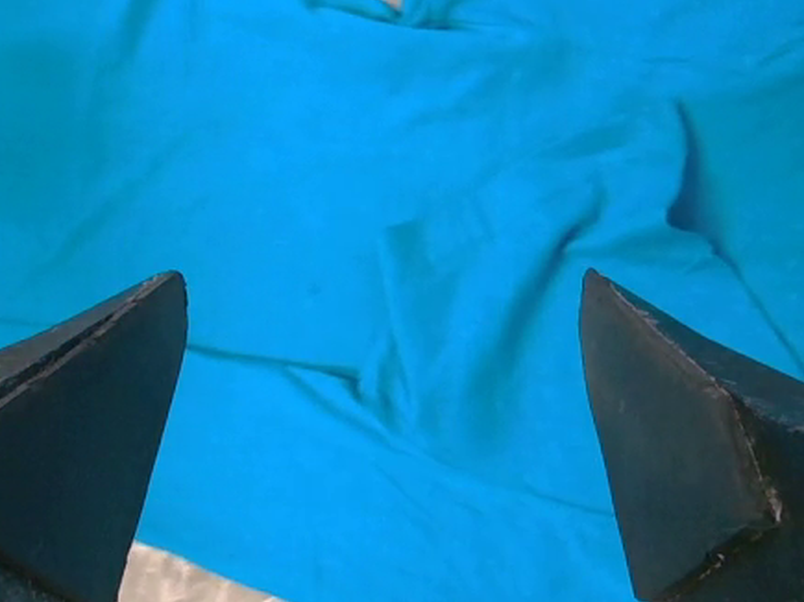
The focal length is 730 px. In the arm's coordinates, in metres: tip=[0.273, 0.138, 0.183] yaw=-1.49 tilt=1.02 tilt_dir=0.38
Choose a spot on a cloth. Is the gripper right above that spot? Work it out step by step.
Cloth: at (675, 60)
Where the gripper would land: (578, 275)
Gap right in the picture ≈ 0.041 m
Gap up in the picture ≈ 0.087 m
Picture right, in the arm's axes = (cos(yaw), sin(yaw)) = (cos(-1.49), sin(-1.49)) = (0.081, -0.997)
Picture up, in the arm's axes = (-sin(yaw), cos(yaw)) = (0.997, 0.081)
Move = gap right × picture right + gap up × picture up = 0.041 × (0.081, -0.997) + 0.087 × (0.997, 0.081) = (0.090, -0.034) m
Goal = tip + move = (0.273, 0.138) + (0.090, -0.034) = (0.363, 0.104) m
Length of the move = √(0.090² + (-0.034)²) = 0.096 m
Lined up (within 0.02 m)? 0.096 ≥ 0.02, so no
